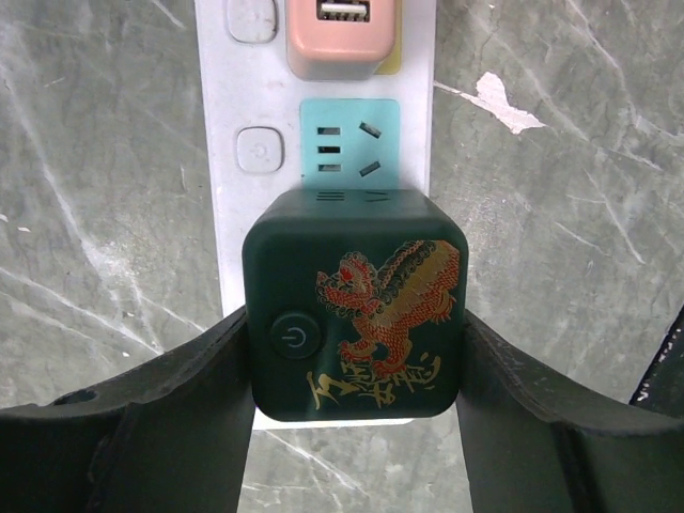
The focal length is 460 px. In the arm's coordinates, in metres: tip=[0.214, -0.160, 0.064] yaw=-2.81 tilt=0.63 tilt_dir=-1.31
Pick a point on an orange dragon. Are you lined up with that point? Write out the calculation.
Orange dragon: pixel (391, 298)
Where the gripper would land if lowered straight down: (360, 313)
Offset right in the image ~ 0.008 m
Offset up in the image ~ 0.017 m
Image right, in the arm's axes = (cos(yaw), sin(yaw)) = (cos(-2.81), sin(-2.81)) = (-0.946, -0.326)
Image up, in the arm's axes = (-sin(yaw), cos(yaw)) = (0.326, -0.946)
Move = offset right * image right + offset up * image up = 0.008 * (-0.946, -0.326) + 0.017 * (0.326, -0.946) = (-0.002, -0.019) m
Goal = tip + move = (0.214, -0.160) + (-0.002, -0.019) = (0.212, -0.179) m
Length of the move = sqrt((-0.002)**2 + (-0.019)**2) = 0.019 m
Lined up (within 0.02 m)? 0.019 < 0.02, so yes
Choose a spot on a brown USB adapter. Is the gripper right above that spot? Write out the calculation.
Brown USB adapter: pixel (341, 31)
Where the gripper would land if lowered straight down: (360, 313)
Offset right in the image ~ -0.005 m
Offset up in the image ~ 0.079 m
Image right, in the arm's axes = (cos(yaw), sin(yaw)) = (cos(-2.81), sin(-2.81)) = (-0.946, -0.326)
Image up, in the arm's axes = (-sin(yaw), cos(yaw)) = (0.326, -0.946)
Move = offset right * image right + offset up * image up = -0.005 * (-0.946, -0.326) + 0.079 * (0.326, -0.946) = (0.030, -0.073) m
Goal = tip + move = (0.214, -0.160) + (0.030, -0.073) = (0.244, -0.233) m
Length of the move = sqrt(0.030**2 + (-0.073)**2) = 0.079 m
Lined up (within 0.02 m)? 0.079 >= 0.02, so no
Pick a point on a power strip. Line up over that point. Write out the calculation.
Power strip: pixel (259, 98)
Where the gripper would land if lowered straight down: (360, 313)
Offset right in the image ~ -0.033 m
Offset up in the image ~ 0.067 m
Image right, in the arm's axes = (cos(yaw), sin(yaw)) = (cos(-2.81), sin(-2.81)) = (-0.946, -0.326)
Image up, in the arm's axes = (-sin(yaw), cos(yaw)) = (0.326, -0.946)
Move = offset right * image right + offset up * image up = -0.033 * (-0.946, -0.326) + 0.067 * (0.326, -0.946) = (0.053, -0.053) m
Goal = tip + move = (0.214, -0.160) + (0.053, -0.053) = (0.267, -0.213) m
Length of the move = sqrt(0.053**2 + (-0.053)**2) = 0.075 m
Lined up to begin with (within 0.02 m)? 0.075 >= 0.02, so no
